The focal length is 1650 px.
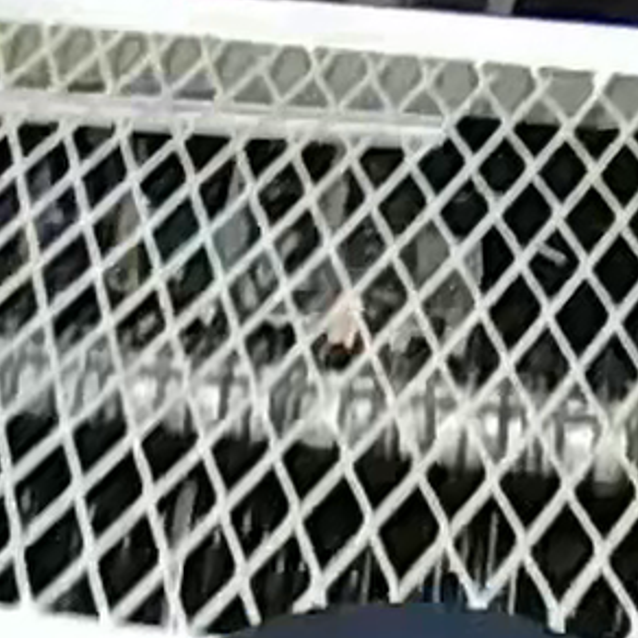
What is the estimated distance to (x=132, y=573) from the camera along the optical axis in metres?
0.53

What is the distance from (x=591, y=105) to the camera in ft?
2.33

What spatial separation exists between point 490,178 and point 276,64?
0.399 feet

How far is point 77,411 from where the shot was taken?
58.9 cm

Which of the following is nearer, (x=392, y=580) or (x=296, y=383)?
(x=392, y=580)

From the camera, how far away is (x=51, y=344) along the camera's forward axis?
619mm

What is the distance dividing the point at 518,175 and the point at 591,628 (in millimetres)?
227

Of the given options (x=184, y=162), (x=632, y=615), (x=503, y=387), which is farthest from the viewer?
(x=184, y=162)

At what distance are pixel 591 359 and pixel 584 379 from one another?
0.47 inches

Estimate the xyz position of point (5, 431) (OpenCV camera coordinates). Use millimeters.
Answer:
(-111, 40, 582)

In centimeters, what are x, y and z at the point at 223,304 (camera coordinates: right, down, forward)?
(-3.6, -0.5, 62.9)

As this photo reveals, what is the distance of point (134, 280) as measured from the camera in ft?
2.11

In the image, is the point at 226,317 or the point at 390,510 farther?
the point at 226,317

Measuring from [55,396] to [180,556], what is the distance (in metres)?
0.09

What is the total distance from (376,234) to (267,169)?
62 mm

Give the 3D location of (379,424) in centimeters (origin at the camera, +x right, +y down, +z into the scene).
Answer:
(2.1, 3.7, 57.9)

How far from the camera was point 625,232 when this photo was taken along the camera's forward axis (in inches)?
25.63

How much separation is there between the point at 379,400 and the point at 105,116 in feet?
0.67

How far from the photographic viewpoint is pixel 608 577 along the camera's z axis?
527mm

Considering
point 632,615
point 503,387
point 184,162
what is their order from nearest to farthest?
1. point 632,615
2. point 503,387
3. point 184,162

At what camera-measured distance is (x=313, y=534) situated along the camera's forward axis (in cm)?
54.3

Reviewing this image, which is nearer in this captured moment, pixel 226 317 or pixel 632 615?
pixel 632 615

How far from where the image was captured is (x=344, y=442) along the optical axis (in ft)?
1.88
